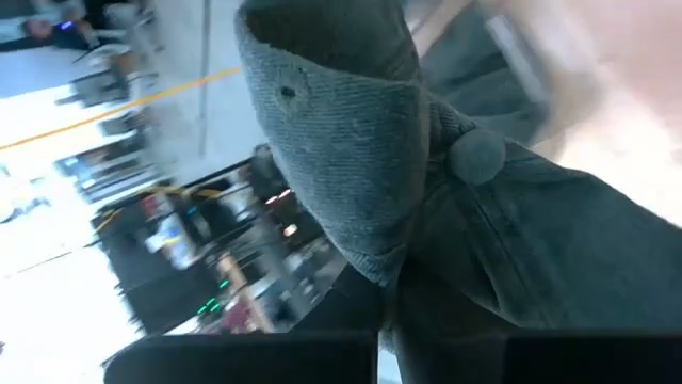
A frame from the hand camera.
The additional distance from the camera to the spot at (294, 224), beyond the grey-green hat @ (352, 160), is 252.7 centimeters.
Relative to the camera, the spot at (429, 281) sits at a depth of 7.9 centimeters.
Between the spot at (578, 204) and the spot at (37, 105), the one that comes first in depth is the spot at (578, 204).
